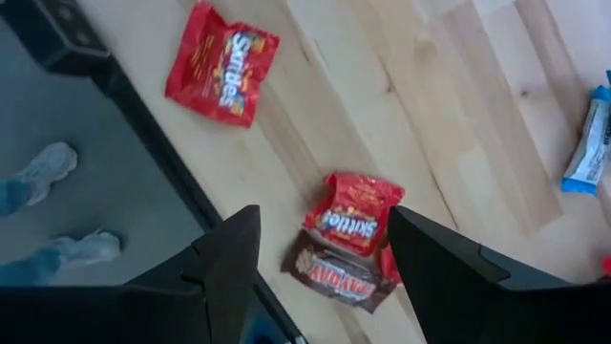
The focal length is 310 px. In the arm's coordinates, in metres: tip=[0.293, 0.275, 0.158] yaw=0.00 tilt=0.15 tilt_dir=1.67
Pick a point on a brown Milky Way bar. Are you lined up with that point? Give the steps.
Brown Milky Way bar: at (336, 280)
Spot straight below the gripper: (319, 151)
Error right in the image ≈ 0.015 m
Error up in the image ≈ -0.107 m
Image right, in the arm's axes = (cos(yaw), sin(yaw)) = (cos(0.00), sin(0.00)) = (1.000, 0.000)
Image up, in the arm's axes = (-sin(yaw), cos(yaw)) = (0.000, 1.000)
Move = error right × image right + error up × image up = 0.015 × (1.000, 0.000) + (-0.107) × (0.000, 1.000) = (0.015, -0.107) m
New position = tip + move = (0.293, 0.275) + (0.015, -0.107) = (0.308, 0.168) m
Length of the move = √(0.015² + (-0.107)²) = 0.108 m
Lined up (within 0.02 m)? 0.108 ≥ 0.02, so no
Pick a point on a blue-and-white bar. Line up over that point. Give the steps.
Blue-and-white bar: at (587, 141)
Spot straight below the gripper: (319, 151)
Error right in the image ≈ 0.233 m
Error up in the image ≈ 0.008 m
Image right, in the arm's axes = (cos(yaw), sin(yaw)) = (cos(0.00), sin(0.00)) = (1.000, 0.000)
Image up, in the arm's axes = (-sin(yaw), cos(yaw)) = (0.000, 1.000)
Move = error right × image right + error up × image up = 0.233 × (1.000, 0.000) + 0.008 × (0.000, 1.000) = (0.233, 0.008) m
New position = tip + move = (0.293, 0.275) + (0.233, 0.008) = (0.526, 0.283) m
Length of the move = √(0.233² + 0.008²) = 0.233 m
Lined up before moving (within 0.02 m)? 0.233 ≥ 0.02, so no
